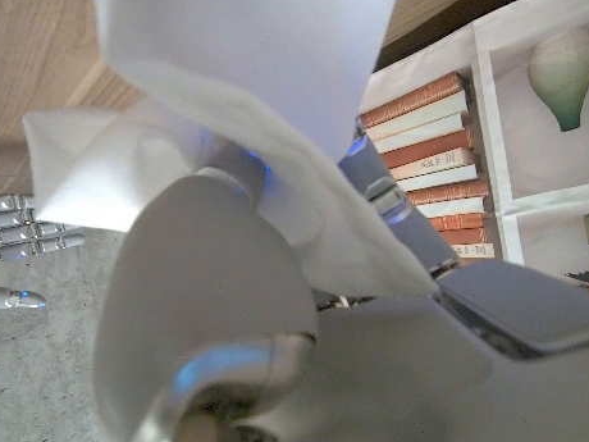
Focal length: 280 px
How far are the surface at [476, 18] and the surface at [35, 98] from each other? About 49.7 centimetres
How far are the surface at [482, 204] and the surface at [9, 171] from each other? About 71.3 centimetres
How far are the surface at [557, 169] and the surface at [537, 187] from each other? About 2.1 centimetres
what is distance of the surface at [9, 171] to the camera About 43.0 centimetres
What's the z-distance of the surface at [476, 18] from the camera? About 37.1 centimetres
Tell me if the surface at [35, 98] is farther away than the surface at [557, 169]. (yes/no) No
what depth is the surface at [482, 204] at About 36.3 centimetres
